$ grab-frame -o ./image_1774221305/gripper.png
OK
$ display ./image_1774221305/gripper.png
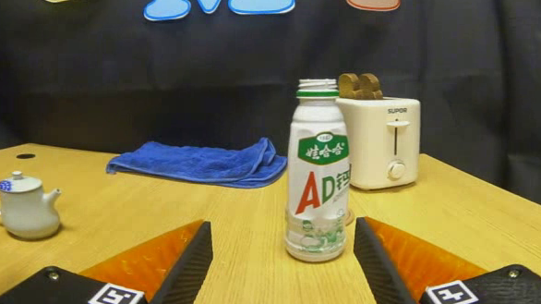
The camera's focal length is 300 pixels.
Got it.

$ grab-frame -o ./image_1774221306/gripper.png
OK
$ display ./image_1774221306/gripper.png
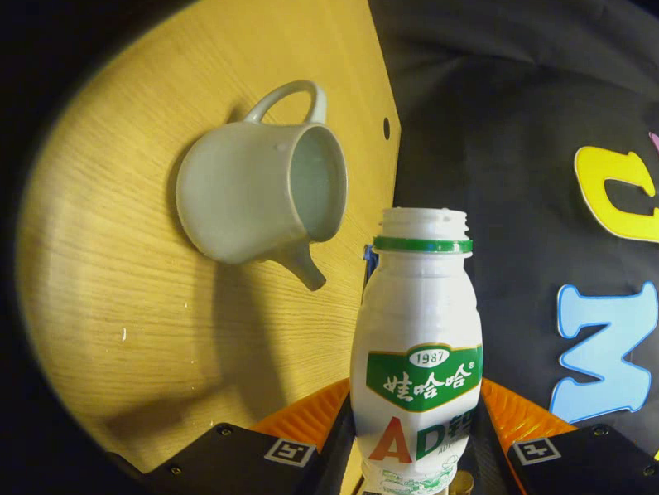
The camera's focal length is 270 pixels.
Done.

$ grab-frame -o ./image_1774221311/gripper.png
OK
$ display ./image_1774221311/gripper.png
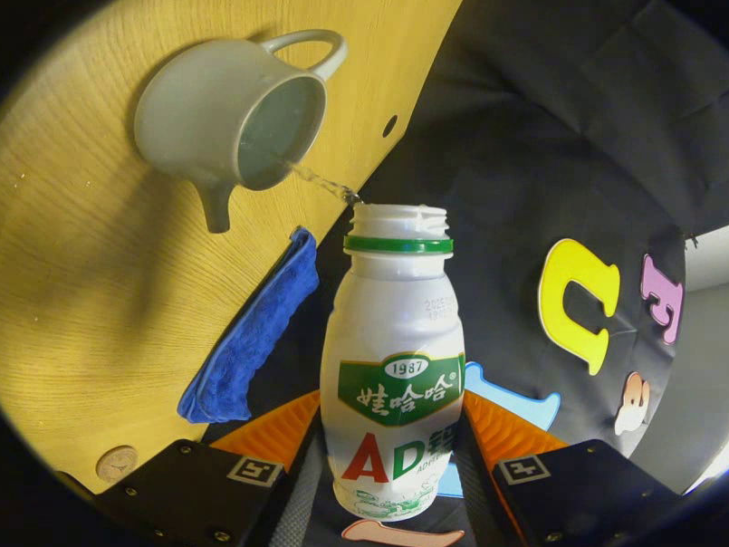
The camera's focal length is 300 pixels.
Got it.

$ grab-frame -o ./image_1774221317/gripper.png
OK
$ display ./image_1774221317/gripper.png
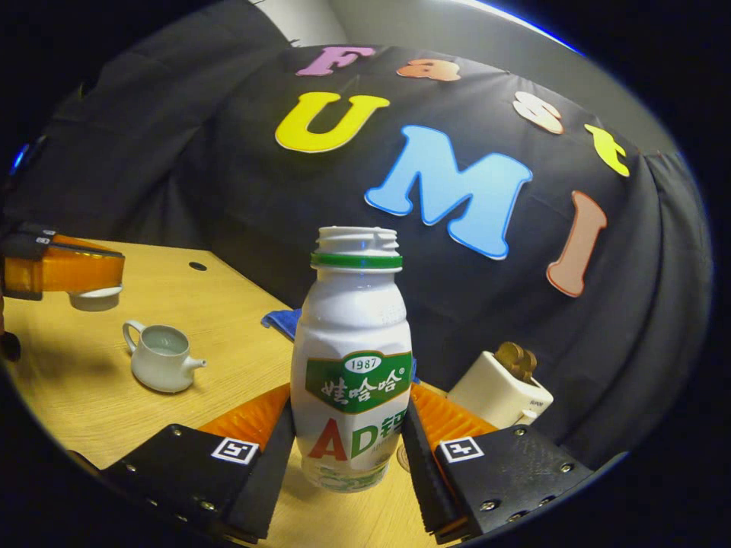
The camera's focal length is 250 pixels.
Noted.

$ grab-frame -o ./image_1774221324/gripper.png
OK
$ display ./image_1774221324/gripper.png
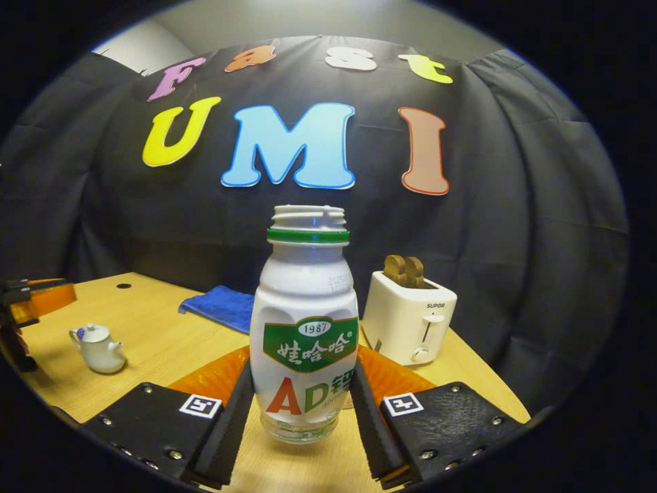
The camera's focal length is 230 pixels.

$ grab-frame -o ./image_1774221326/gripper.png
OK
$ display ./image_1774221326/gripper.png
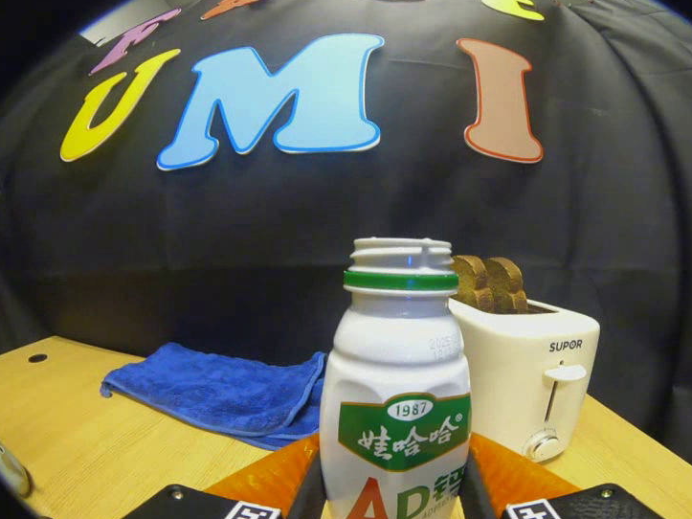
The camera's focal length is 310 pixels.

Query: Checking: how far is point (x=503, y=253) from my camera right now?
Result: 40.3 cm
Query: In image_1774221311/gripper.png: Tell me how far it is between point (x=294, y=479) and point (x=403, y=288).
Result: 8.0 cm
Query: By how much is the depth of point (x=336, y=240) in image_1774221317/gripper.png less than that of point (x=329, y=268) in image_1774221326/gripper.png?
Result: 31.0 cm
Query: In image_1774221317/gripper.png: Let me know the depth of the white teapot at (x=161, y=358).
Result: 15.6 cm
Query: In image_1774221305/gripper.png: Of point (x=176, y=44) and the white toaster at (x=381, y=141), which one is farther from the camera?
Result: Point (x=176, y=44)
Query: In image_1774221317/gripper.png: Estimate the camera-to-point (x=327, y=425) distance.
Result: 8.5 cm
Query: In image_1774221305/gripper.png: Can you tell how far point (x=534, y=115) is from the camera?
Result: 46.6 cm
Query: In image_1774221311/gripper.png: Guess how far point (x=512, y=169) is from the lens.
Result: 54.7 cm
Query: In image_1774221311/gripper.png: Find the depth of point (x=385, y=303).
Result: 9.1 cm
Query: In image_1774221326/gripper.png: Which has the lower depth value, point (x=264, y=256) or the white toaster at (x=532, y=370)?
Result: The white toaster at (x=532, y=370)
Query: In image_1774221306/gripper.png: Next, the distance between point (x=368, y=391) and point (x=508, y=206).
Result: 47.3 cm
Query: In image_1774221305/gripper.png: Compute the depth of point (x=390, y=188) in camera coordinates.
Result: 46.8 cm
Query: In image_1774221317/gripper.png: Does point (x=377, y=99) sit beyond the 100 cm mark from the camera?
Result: No
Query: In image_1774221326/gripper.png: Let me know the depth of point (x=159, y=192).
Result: 40.3 cm
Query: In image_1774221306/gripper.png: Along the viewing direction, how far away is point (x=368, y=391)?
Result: 8.7 cm
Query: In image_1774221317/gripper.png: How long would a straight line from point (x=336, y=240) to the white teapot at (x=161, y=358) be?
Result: 21.9 cm
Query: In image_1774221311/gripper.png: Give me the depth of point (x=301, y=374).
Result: 45.7 cm
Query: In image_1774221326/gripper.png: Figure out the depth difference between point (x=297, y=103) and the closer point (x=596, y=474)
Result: 25.4 cm
